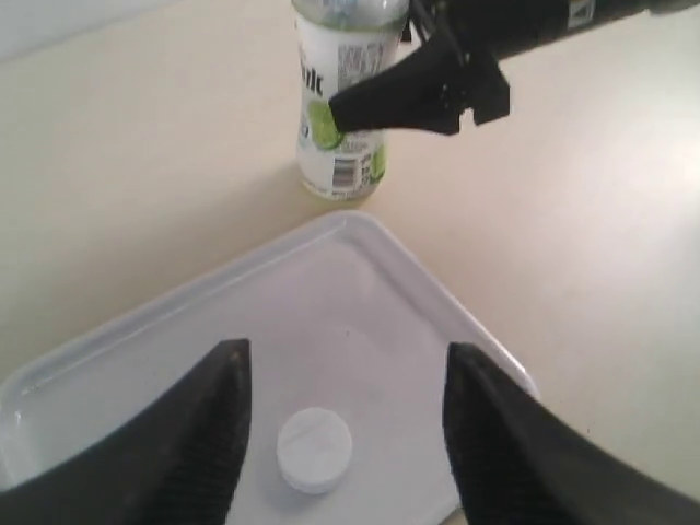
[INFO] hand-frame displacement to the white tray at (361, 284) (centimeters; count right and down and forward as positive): [+0.7, +7.4, +20.5]
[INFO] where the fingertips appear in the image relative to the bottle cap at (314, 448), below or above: above
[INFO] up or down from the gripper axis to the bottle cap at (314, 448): down
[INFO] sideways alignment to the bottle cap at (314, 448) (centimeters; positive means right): -1.8
